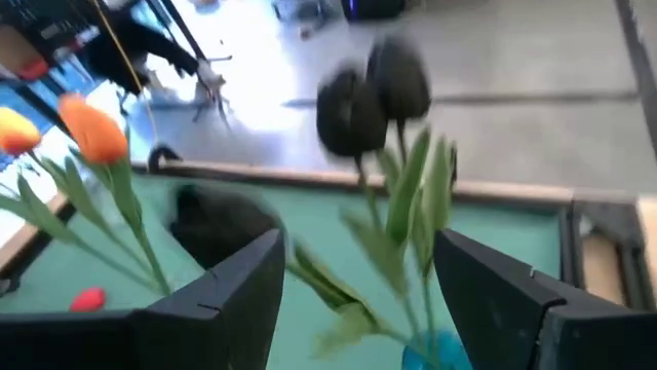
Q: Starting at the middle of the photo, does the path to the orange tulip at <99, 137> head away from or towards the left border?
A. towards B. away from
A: A.
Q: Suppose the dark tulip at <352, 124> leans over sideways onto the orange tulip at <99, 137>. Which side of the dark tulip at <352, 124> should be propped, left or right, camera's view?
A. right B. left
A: B.
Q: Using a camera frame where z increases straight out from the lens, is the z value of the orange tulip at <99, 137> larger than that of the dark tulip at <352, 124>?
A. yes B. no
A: A.
